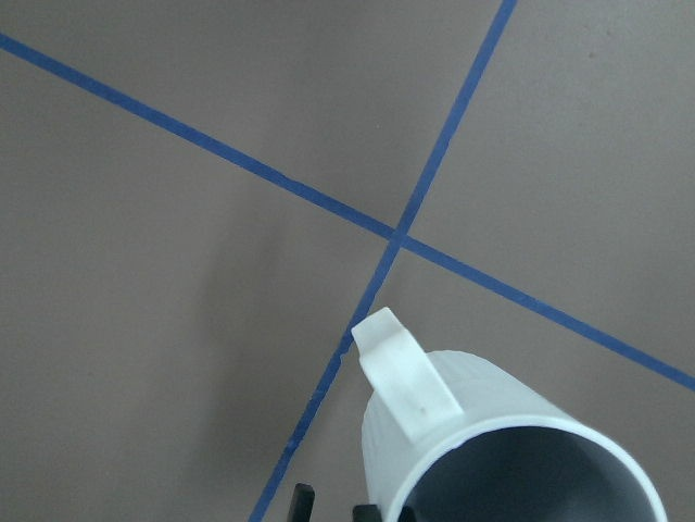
camera to the spot at (427,39) distance pls
Report lengths in mm. Just the number.
378
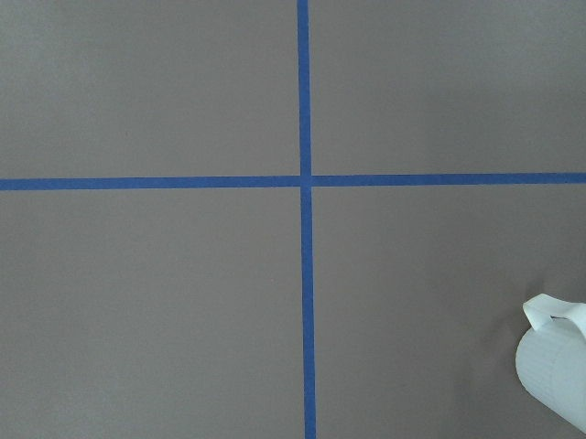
camera to the spot at (22,353) distance pls
Report lengths in mm. Just the number.
369
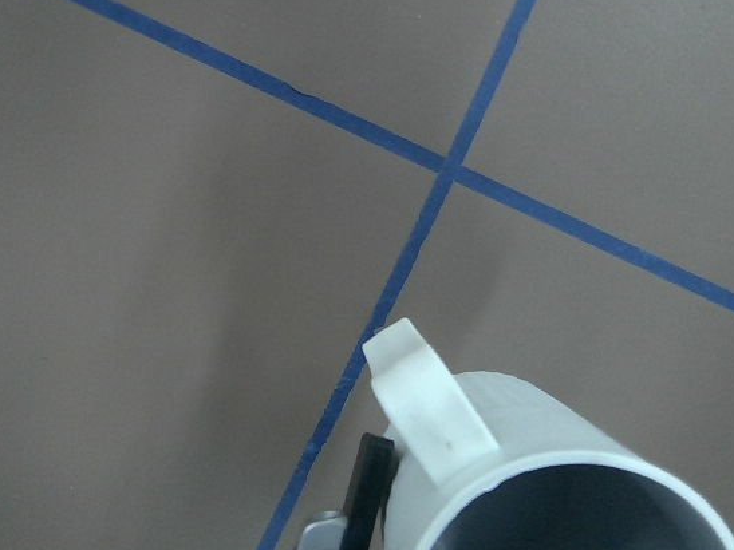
camera to the spot at (569,446) distance pls
Report lengths in mm. Just the number.
176
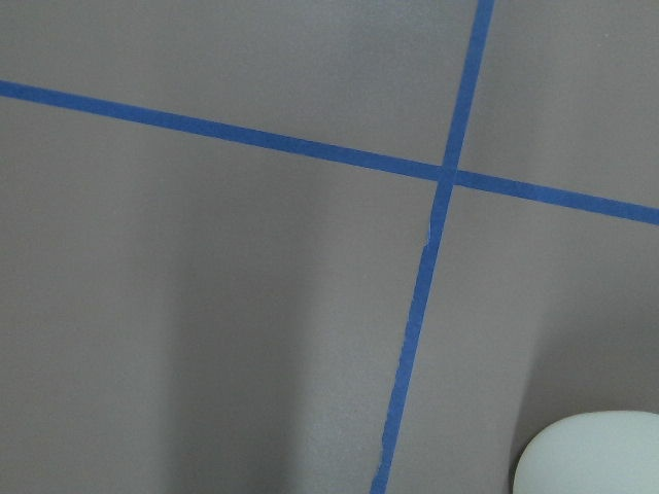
camera to the spot at (580,211) distance pls
Report lengths in mm. Just the number.
303
